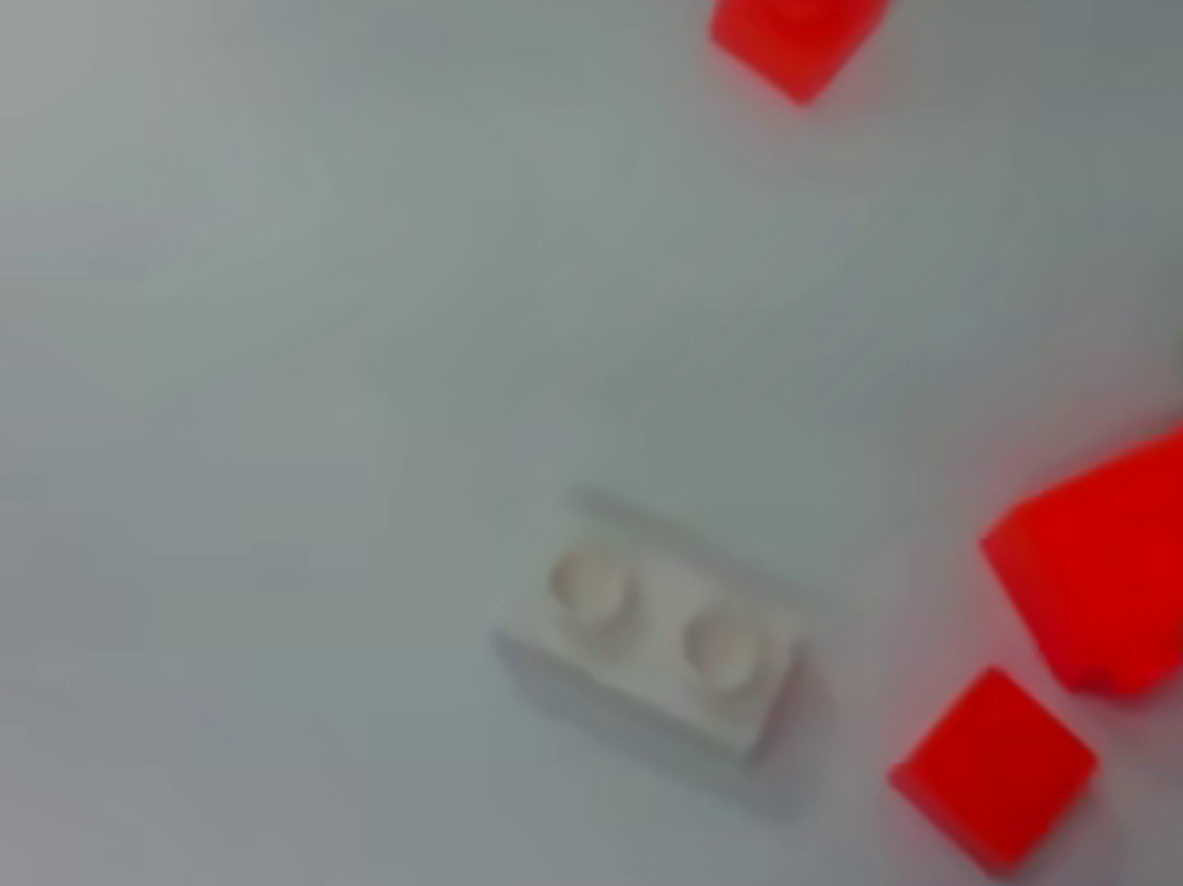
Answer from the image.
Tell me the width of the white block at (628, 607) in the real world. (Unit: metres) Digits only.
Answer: 0.018
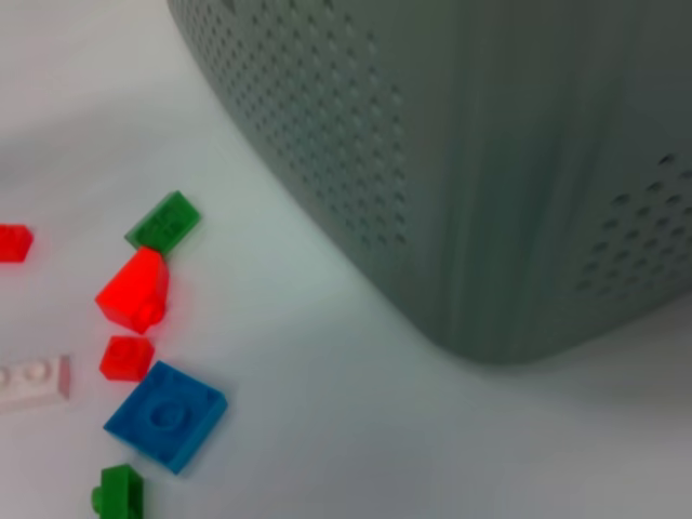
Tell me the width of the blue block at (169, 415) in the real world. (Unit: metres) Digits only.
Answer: 0.033
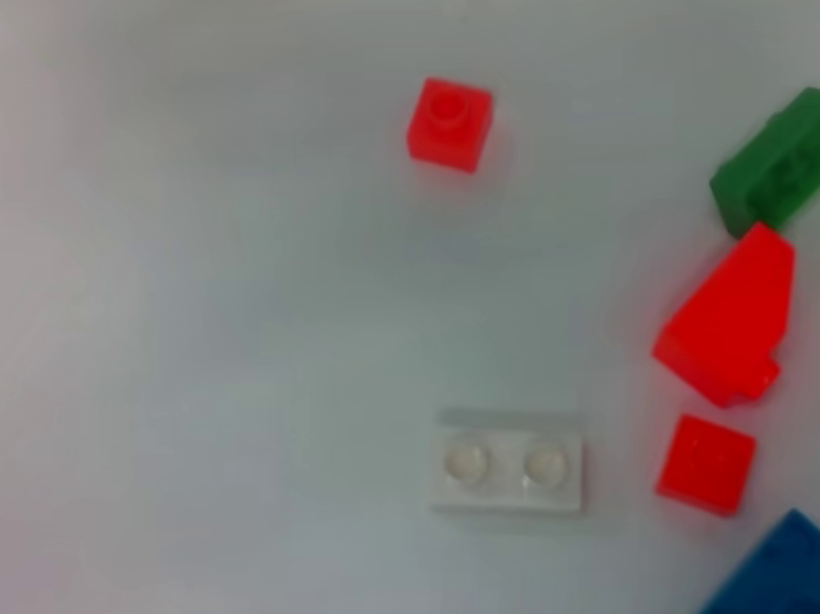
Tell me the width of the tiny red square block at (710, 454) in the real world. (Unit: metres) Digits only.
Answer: 0.016
